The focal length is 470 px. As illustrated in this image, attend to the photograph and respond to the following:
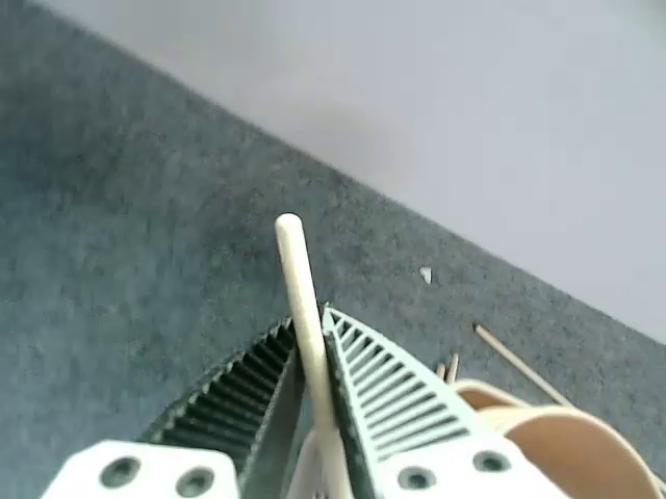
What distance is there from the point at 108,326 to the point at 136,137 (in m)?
0.14

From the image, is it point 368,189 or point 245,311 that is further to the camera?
point 368,189

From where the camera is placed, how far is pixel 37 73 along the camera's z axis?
0.33m

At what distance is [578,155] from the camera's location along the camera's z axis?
0.30 m

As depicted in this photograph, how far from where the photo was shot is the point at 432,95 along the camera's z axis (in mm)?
298

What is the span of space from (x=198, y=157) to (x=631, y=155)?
0.948 feet

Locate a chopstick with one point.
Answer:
(299, 274)

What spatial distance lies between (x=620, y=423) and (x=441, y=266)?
19.7 cm

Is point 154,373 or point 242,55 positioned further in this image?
point 242,55

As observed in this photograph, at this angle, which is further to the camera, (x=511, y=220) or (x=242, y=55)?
(x=511, y=220)

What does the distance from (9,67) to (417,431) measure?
37.0 centimetres

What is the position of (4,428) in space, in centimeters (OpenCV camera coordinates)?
(-17.0, 9.3, 24.2)

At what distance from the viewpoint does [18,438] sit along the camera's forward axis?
0.797ft

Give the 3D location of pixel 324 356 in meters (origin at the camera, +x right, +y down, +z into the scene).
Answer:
(-0.002, 0.026, 0.116)

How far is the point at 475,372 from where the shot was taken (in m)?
0.36

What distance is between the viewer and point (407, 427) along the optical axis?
0.285 ft

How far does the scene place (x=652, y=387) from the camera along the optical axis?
1.378 ft

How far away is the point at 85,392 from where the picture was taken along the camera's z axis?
0.26 m
